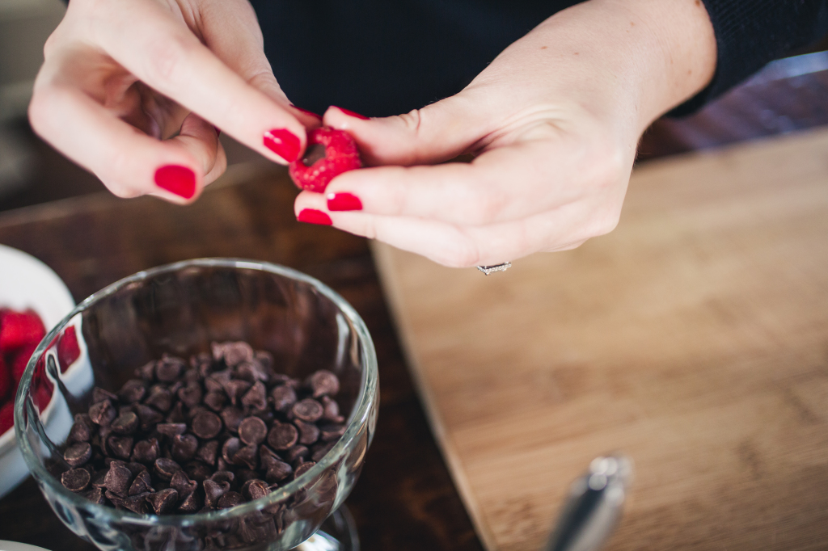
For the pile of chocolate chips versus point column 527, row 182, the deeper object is the pile of chocolate chips.
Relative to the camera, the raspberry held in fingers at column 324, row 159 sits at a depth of 0.19 metres.
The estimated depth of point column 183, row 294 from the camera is 0.25 metres.
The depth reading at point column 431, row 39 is 0.28 metres.
